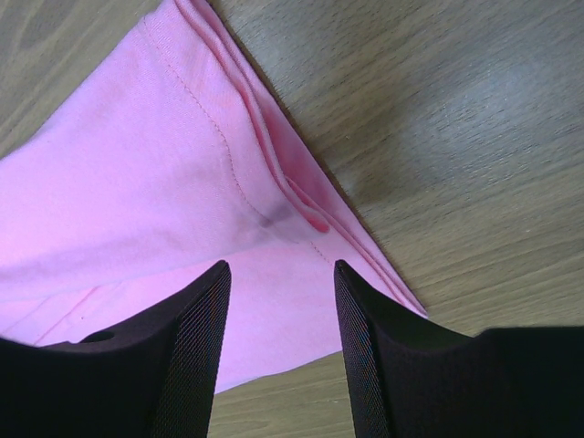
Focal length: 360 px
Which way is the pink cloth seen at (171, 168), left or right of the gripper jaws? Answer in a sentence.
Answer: Relative to the end effector, the pink cloth seen at (171, 168) falls on the left.
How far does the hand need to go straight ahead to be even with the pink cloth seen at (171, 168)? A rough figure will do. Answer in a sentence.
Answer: Projected onto the approach axis, the distance from the fingertips to the pink cloth seen at (171, 168) comes to 6 centimeters.
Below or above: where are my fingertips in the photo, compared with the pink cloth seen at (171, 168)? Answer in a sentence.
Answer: In the photo, the fingertips are below the pink cloth seen at (171, 168).
